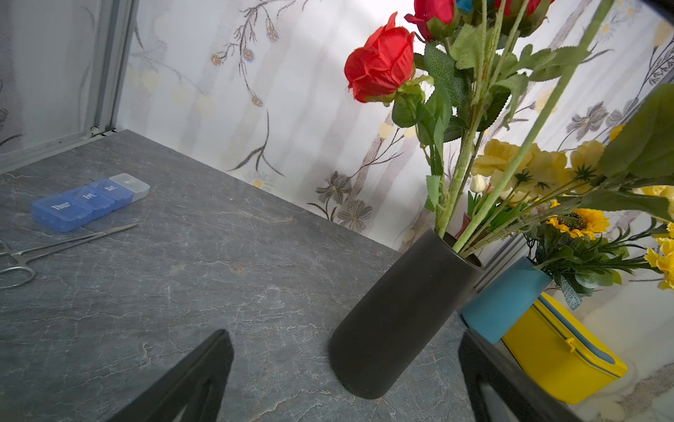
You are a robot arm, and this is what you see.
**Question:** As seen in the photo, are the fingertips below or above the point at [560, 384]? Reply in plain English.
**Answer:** The fingertips appear above the point at [560, 384] in the photo.

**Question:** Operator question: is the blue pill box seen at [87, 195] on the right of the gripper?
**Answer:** no

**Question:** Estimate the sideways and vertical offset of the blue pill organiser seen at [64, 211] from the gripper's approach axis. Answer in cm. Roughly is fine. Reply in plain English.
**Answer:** Aligning the claw with the blue pill organiser seen at [64, 211] in the tool frame takes 30 cm to the left and 3 cm down.

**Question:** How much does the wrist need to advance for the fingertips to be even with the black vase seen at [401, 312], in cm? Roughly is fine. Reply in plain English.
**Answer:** The along-axis distance from the fingertips to the black vase seen at [401, 312] works out to 12 cm.

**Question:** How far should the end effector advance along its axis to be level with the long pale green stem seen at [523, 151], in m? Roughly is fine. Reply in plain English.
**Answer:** Along the tool axis, the long pale green stem seen at [523, 151] sits beyond the tool tip by 0.15 m.

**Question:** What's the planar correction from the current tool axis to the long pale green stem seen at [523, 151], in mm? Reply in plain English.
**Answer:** The sideways and vertical offset from the gripper's axis to the long pale green stem seen at [523, 151] is 164 mm to the right and 35 mm up.

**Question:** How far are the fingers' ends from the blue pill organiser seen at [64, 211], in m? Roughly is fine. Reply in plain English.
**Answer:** The gap from the gripper tips to the blue pill organiser seen at [64, 211] is around 0.34 m.

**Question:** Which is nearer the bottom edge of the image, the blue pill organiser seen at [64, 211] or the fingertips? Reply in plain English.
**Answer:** The fingertips are nearer the bottom of the image than the blue pill organiser seen at [64, 211].

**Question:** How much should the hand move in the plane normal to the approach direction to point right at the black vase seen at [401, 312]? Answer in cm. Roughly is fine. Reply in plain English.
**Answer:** The in-plane displacement from the gripper axis to the black vase seen at [401, 312] amounts to 6 cm to the right and 12 cm down.

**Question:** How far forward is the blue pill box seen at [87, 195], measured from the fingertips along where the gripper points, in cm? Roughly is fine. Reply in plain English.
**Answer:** Looking down the gripper's axis, the fingertips are behind the blue pill box seen at [87, 195] by 19 cm.

